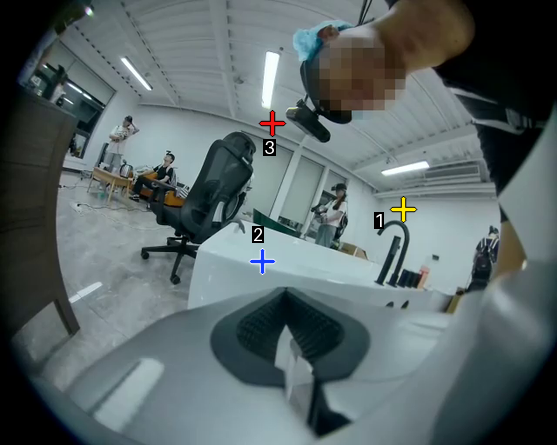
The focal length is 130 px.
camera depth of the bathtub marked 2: 0.3 m
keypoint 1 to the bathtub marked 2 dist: 4.4 m
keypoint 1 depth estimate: 2.9 m
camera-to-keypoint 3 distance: 2.8 m
